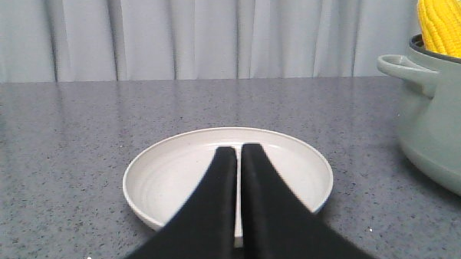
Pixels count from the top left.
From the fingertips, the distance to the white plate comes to 0.285 m.
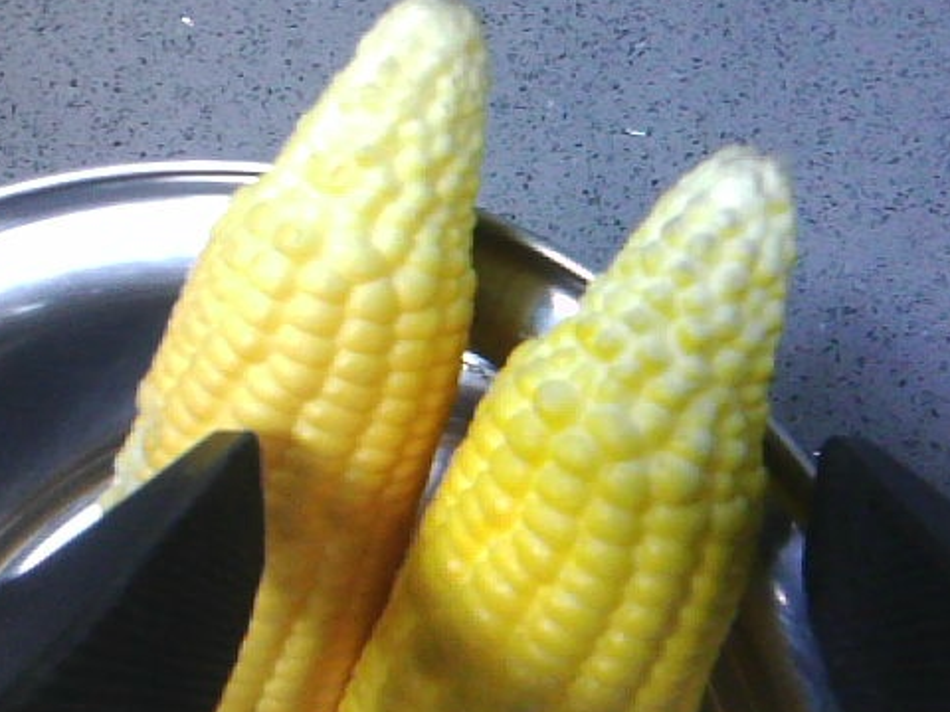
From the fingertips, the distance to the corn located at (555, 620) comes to 0.013 m.
